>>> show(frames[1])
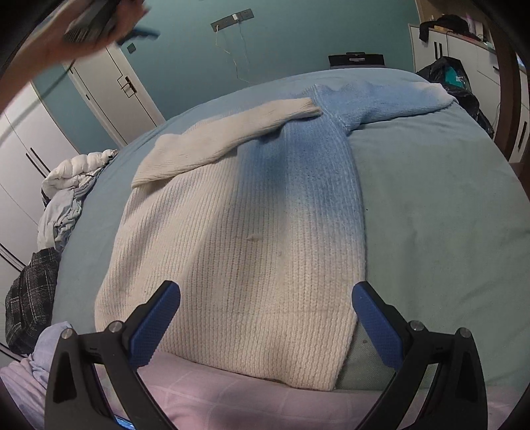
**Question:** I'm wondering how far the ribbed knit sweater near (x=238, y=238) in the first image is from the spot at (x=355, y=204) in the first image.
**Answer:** In the real scene, the spot at (x=355, y=204) in the first image and the ribbed knit sweater near (x=238, y=238) in the first image are separated by 14.3 centimetres, point to point.

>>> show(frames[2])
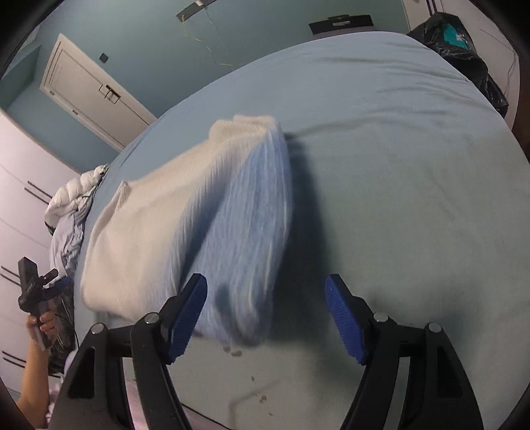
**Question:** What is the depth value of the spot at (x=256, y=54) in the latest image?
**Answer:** Measured from the camera, the spot at (x=256, y=54) in the latest image is 112.0 centimetres away.

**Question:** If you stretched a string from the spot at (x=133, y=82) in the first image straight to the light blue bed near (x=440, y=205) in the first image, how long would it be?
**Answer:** The distance of the spot at (x=133, y=82) in the first image from the light blue bed near (x=440, y=205) in the first image is about 241.9 centimetres.

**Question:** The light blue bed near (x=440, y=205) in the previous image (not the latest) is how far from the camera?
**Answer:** The distance between the lens and the light blue bed near (x=440, y=205) in the previous image (not the latest) is 18.9 centimetres.

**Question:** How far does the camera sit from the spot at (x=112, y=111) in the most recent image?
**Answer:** The depth of the spot at (x=112, y=111) in the most recent image is 151.8 centimetres.

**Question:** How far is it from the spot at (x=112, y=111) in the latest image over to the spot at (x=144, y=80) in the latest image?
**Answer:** From the spot at (x=112, y=111) in the latest image to the spot at (x=144, y=80) in the latest image it is 66.1 centimetres.

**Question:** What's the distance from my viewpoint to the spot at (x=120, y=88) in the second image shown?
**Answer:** Measured from the camera, the spot at (x=120, y=88) in the second image shown is 126.7 centimetres away.

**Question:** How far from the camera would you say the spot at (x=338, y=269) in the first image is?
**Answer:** Seen from the camera, the spot at (x=338, y=269) in the first image lies at a depth of 18.2 centimetres.

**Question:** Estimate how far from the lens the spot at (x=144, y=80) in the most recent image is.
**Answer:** The distance between the lens and the spot at (x=144, y=80) in the most recent image is 125.6 centimetres.

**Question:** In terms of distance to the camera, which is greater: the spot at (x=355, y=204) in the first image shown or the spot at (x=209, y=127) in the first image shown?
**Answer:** Out of the spot at (x=355, y=204) in the first image shown and the spot at (x=209, y=127) in the first image shown, the one further from the camera is the spot at (x=209, y=127) in the first image shown.

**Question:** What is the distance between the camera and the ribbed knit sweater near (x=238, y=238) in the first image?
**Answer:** Relative to the camera, the ribbed knit sweater near (x=238, y=238) in the first image sits at a depth of 24.1 centimetres.

